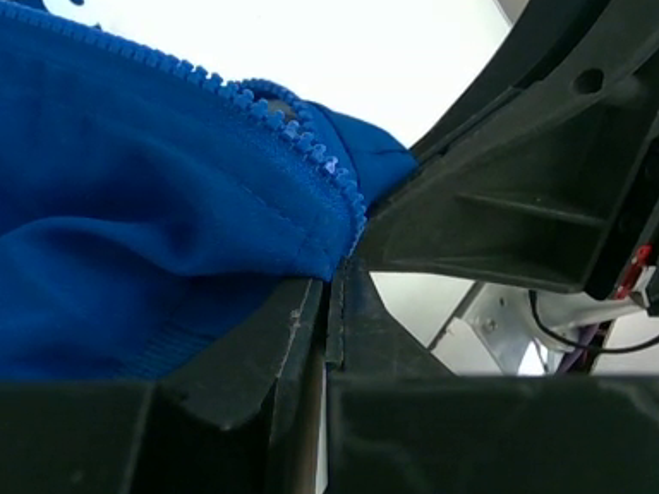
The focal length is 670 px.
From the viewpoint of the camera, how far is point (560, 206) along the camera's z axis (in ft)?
0.639

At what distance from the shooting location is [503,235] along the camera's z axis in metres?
0.198

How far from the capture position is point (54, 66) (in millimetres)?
127

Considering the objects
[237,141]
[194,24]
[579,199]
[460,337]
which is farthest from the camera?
[460,337]

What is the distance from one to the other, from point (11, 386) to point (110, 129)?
99 millimetres

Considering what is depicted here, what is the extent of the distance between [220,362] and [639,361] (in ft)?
1.967

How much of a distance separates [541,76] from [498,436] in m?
0.177

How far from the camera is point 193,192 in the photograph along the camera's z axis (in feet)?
0.407

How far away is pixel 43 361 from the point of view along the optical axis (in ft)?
0.449

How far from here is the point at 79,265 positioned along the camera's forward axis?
13.6 centimetres

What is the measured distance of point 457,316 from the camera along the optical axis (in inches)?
18.17

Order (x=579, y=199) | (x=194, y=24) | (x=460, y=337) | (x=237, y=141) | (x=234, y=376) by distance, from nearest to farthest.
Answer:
(x=234, y=376) → (x=237, y=141) → (x=579, y=199) → (x=194, y=24) → (x=460, y=337)

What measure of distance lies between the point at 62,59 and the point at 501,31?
0.591 m

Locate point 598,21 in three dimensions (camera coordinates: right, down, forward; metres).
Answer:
(0.075, -0.063, 0.180)

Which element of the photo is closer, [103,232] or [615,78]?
[103,232]

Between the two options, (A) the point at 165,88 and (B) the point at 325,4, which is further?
(B) the point at 325,4

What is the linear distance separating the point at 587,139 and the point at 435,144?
48mm

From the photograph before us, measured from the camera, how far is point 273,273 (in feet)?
0.413

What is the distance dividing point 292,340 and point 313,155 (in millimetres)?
40

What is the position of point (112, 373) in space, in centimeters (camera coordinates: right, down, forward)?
(-4.3, 2.5, 13.7)

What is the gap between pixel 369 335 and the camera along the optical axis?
0.315 ft

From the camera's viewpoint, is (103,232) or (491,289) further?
(491,289)

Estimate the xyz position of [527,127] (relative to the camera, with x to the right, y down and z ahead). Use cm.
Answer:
(5.3, -3.2, 17.7)
